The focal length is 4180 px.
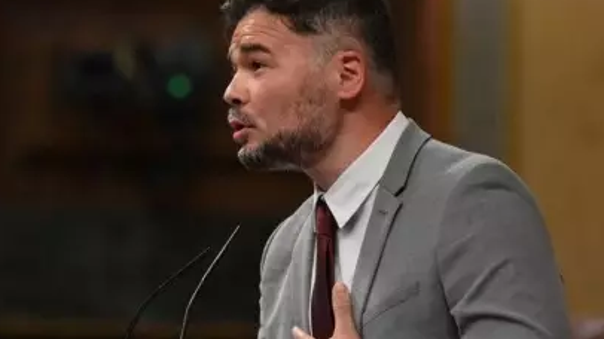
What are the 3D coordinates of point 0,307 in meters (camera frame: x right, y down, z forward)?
(-0.81, 0.37, 11.25)

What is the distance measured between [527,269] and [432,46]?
973 centimetres

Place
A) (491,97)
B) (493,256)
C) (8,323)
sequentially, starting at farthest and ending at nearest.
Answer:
(491,97) > (8,323) > (493,256)

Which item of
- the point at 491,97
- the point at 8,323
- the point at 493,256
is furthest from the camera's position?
the point at 491,97

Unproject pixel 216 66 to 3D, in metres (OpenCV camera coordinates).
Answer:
(-0.24, -0.29, 11.55)

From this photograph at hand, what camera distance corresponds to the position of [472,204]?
4.25m

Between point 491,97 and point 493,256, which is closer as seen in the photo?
point 493,256

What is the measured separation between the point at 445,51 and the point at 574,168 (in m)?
0.58

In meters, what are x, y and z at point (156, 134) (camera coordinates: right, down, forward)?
(-0.40, -0.10, 11.49)

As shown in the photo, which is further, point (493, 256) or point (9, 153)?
point (9, 153)

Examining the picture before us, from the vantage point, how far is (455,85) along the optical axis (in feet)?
45.5

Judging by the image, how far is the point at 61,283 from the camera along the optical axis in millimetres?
11314

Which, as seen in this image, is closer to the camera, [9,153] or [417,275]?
[417,275]

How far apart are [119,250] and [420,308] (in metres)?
7.10

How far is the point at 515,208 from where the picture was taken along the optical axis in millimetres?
4246

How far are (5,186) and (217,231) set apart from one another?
593mm

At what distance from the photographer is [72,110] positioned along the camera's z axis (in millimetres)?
11437

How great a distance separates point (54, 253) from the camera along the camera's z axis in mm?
11329

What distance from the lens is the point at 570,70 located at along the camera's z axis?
13.9 metres

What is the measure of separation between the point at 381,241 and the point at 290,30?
0.27m

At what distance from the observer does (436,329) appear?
426 cm

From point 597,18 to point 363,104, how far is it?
30.8 ft

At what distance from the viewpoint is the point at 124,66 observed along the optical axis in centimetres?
1141
